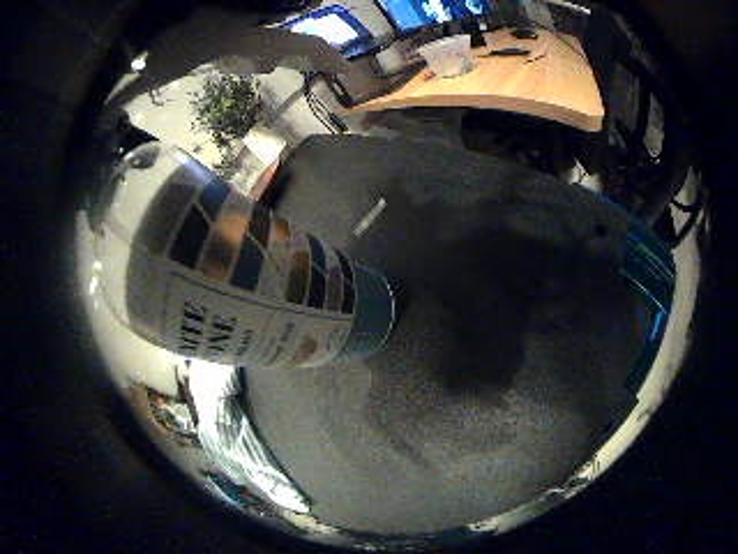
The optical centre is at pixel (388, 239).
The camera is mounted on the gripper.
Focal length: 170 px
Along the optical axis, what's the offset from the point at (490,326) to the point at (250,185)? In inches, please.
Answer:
Approx. 18.5 inches.
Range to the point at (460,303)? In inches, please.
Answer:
Approx. 3.6 inches.
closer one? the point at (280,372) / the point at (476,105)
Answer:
The point at (280,372).
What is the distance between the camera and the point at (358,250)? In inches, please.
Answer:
Approx. 5.9 inches.
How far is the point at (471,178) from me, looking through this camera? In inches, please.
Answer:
Approx. 5.0 inches.
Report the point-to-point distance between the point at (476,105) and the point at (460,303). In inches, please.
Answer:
Approx. 11.4 inches.
